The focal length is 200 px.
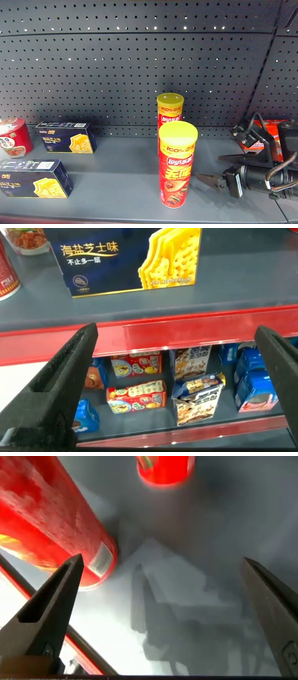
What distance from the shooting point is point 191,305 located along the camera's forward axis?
0.240 metres

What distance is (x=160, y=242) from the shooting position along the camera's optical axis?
22.4cm

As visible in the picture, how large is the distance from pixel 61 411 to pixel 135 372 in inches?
21.40

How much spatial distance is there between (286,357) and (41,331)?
23.1 centimetres

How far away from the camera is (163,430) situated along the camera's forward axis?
53.3 centimetres

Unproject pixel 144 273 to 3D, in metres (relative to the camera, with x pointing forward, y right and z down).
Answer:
(0.249, -0.005, -0.081)

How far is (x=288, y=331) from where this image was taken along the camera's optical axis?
249 millimetres

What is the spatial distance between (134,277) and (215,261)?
13.9 cm

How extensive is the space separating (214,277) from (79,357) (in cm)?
23.6

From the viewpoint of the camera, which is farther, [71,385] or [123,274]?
[123,274]

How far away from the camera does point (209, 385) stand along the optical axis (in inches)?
17.60

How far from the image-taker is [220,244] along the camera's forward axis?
346 mm

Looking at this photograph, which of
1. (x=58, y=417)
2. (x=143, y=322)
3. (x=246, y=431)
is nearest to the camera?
(x=58, y=417)

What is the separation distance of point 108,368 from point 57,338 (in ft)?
1.330

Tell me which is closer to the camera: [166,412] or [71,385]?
[71,385]

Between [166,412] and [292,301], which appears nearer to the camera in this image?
[292,301]

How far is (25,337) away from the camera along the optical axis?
23.1 centimetres

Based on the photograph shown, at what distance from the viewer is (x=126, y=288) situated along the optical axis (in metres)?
0.260

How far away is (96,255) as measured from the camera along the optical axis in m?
0.226

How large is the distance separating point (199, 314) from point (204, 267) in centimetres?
10.2

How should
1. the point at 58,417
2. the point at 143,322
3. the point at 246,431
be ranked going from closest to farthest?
the point at 58,417 → the point at 143,322 → the point at 246,431

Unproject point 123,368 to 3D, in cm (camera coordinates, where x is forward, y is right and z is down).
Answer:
(60.4, -7.4, 8.5)

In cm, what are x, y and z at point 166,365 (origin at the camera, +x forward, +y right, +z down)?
(64.1, 5.7, 8.2)
